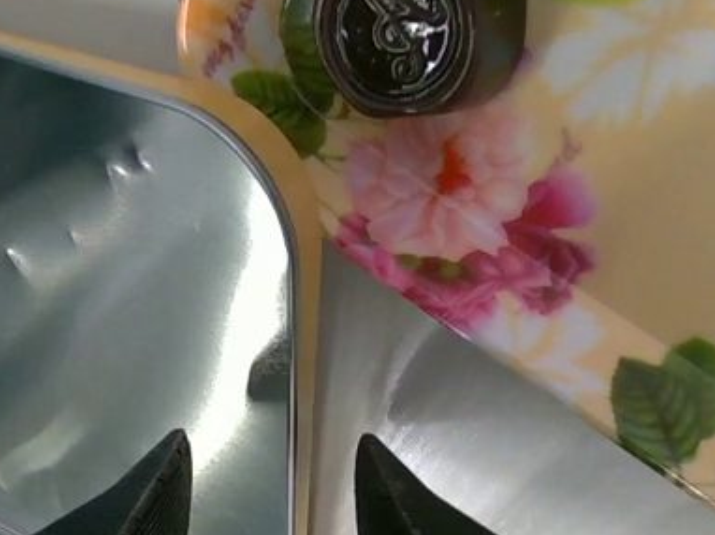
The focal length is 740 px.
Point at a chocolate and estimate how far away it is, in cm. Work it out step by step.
Location: (422, 2)
Opposite edges: (316, 21), (525, 4)
Size in pixels = √((525 - 316)² + (21 - 4)²) = 210 px
Physical size ≈ 2.8 cm
Depth = focal length · physical size / size in pixels = 740 · 2.8 / 210 = 9.9 cm
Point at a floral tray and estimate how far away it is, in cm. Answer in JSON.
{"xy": [650, 227], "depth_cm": 10.7}
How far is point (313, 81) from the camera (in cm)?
12.0
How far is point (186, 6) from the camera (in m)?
0.108
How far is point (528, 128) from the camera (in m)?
0.108
